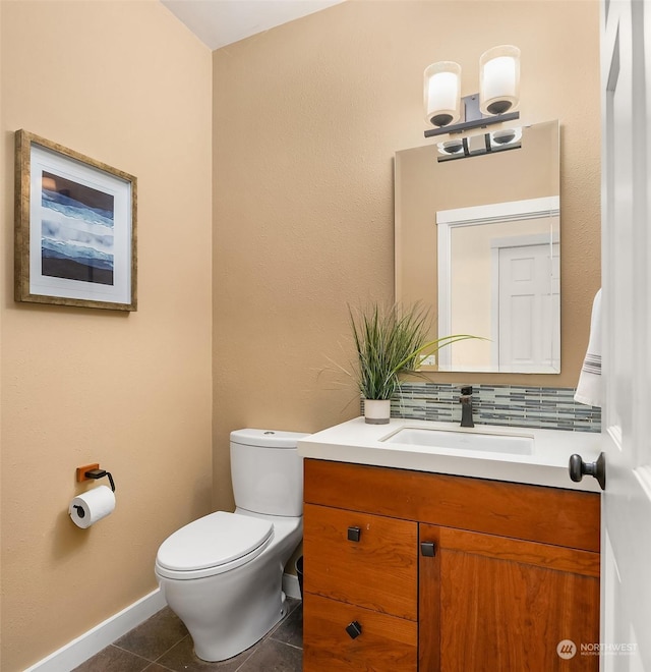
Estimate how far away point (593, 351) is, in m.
1.25
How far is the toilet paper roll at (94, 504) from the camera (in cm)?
162.9
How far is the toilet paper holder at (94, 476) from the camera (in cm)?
171.4
